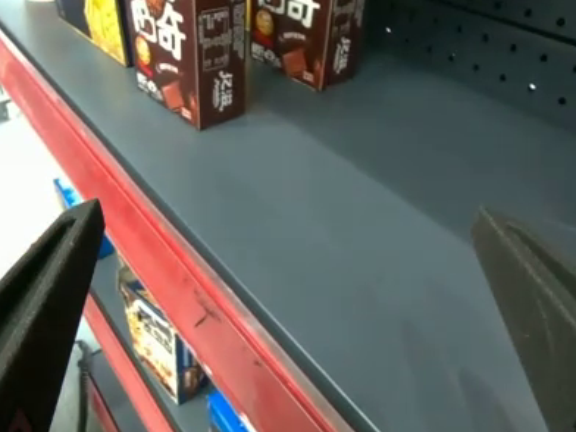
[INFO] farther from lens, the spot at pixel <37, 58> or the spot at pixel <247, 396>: the spot at pixel <37, 58>
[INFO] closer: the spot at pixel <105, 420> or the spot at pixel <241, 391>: the spot at pixel <241, 391>
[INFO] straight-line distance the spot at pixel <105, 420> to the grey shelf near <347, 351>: 36.6 inches
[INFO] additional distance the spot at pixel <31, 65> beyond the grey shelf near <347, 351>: 8.0 inches
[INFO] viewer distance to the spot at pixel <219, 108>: 15.0 inches
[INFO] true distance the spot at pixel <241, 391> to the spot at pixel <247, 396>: 0.2 inches
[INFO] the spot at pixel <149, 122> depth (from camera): 14.9 inches
